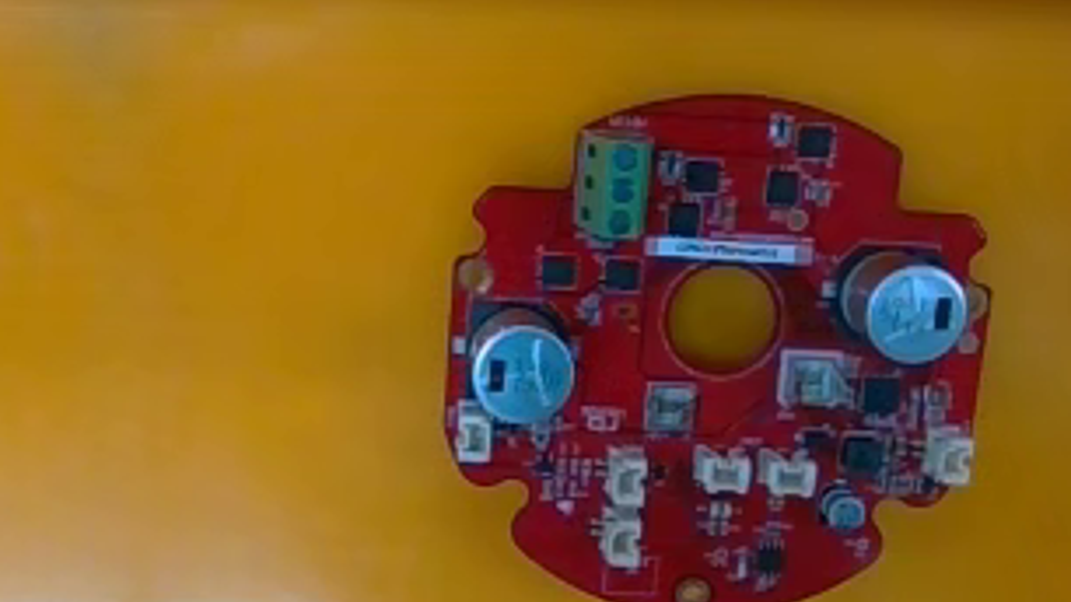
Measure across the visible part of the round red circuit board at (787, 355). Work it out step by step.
Actual size ≈ 8.9 cm
Edges: (449, 355), (981, 355)
Apparent size = 981 - 449 = 532 px
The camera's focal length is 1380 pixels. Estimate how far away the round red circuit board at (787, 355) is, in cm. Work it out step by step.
Depth = focal length × actual size / apparent size = 1380 × 8.9 / 532 = 23.1 cm
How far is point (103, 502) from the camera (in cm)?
25.1
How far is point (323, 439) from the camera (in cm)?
24.7
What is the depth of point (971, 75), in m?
0.225
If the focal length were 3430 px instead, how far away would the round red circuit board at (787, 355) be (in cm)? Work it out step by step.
Depth = focal length × actual size / apparent size = 3430 × 8.9 / 532 = 57.4 cm
